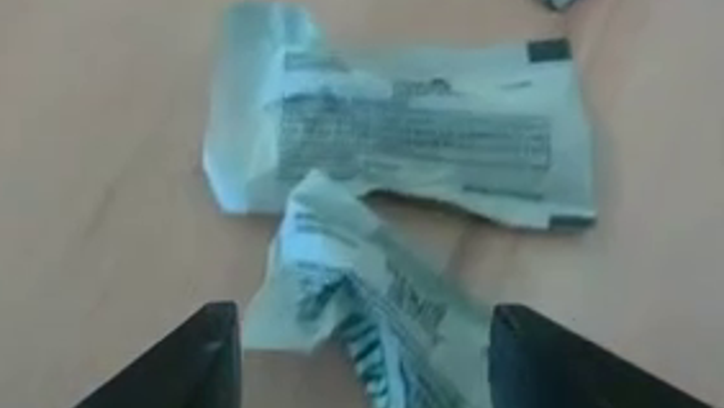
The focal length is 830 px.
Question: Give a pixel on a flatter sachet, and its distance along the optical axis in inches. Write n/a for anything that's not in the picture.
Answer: (409, 137), 5.0 inches

